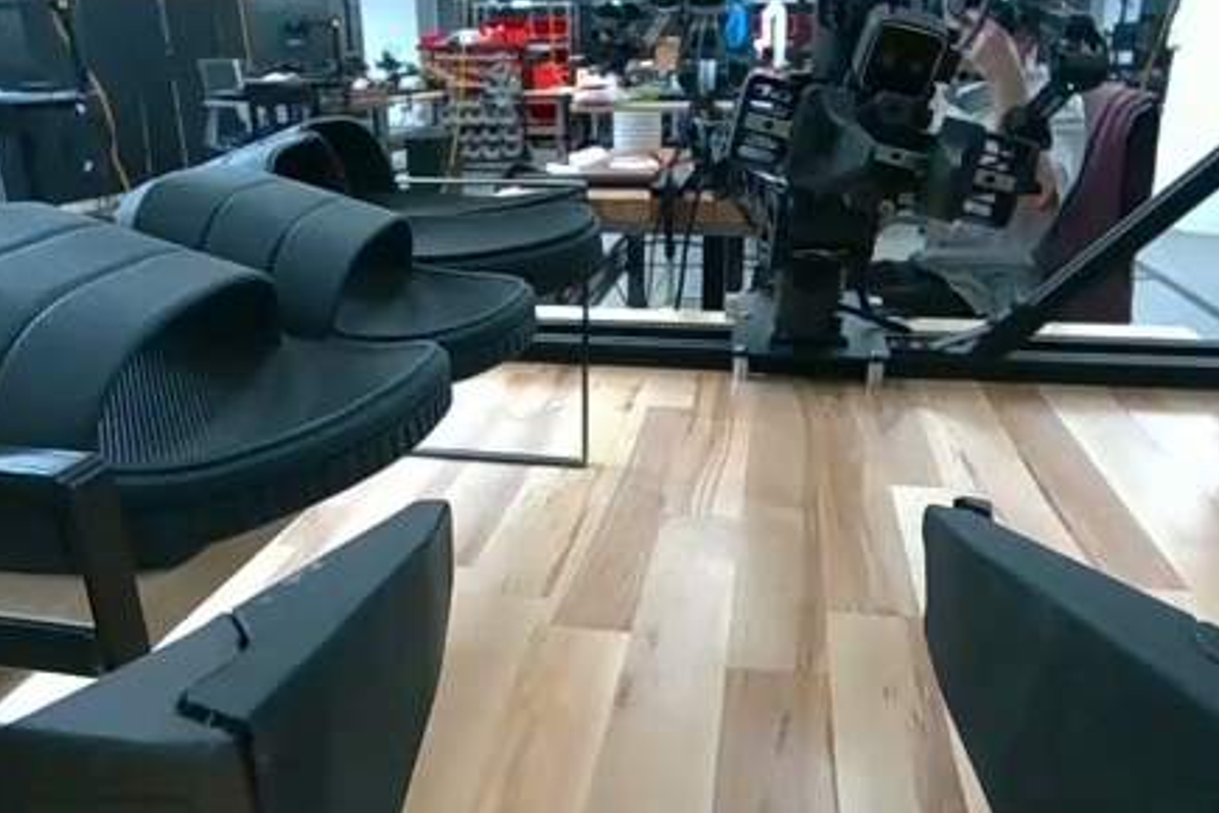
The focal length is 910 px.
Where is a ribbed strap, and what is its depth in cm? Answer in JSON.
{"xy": [273, 225], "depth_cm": 29.0}
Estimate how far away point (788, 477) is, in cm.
58.8
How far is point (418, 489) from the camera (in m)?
0.582
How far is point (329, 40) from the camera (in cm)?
481.8
